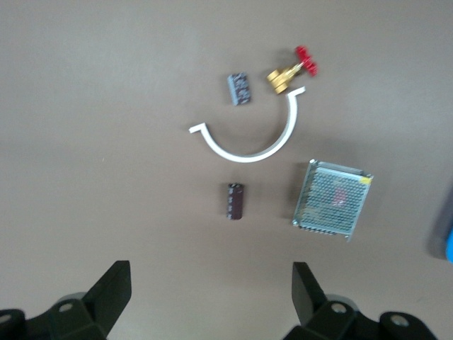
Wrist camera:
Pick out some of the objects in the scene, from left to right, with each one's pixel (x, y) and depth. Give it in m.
dark brown capacitor: [236, 190]; 0.488 m
brass valve: [280, 79]; 0.439 m
white curved plastic handle: [291, 97]; 0.446 m
metal mesh power supply: [332, 197]; 0.477 m

